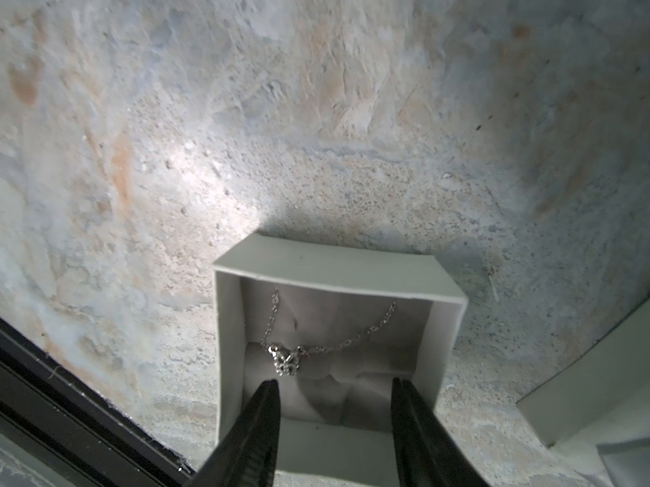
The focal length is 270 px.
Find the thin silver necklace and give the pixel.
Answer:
(286, 362)

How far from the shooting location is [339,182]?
102 millimetres

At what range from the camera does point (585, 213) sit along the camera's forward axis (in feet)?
0.320

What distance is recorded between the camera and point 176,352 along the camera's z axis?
0.129 m

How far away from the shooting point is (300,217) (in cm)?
10.7

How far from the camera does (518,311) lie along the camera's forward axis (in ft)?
0.360

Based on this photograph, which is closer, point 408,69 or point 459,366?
point 408,69

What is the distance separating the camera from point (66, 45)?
0.098 metres

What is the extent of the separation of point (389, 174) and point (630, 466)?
127 mm

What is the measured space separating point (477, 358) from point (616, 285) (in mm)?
58

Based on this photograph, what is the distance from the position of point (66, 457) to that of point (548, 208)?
0.846 ft

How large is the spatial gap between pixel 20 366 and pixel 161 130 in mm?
135

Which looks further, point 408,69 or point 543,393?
point 543,393

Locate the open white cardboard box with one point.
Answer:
(338, 261)

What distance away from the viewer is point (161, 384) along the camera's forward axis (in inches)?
5.33

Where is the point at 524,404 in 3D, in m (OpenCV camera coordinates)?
(0.088, 0.066, 0.119)

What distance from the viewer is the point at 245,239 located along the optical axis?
0.105 meters

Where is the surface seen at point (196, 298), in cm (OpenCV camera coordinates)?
(-5.6, 2.2, 12.1)

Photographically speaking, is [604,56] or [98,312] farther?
[98,312]
